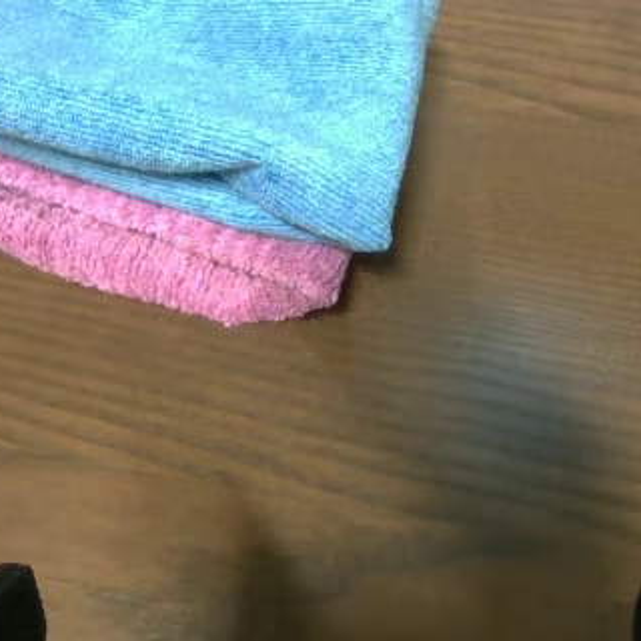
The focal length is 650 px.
**Question:** does the gripper need to shift left to line up with the cloth at [119, 243]
**Answer:** yes

**Question:** How far forward along the tool axis does the cloth at [119, 243] sit relative to the gripper's fingertips?
**Answer:** Roughly 14 cm.

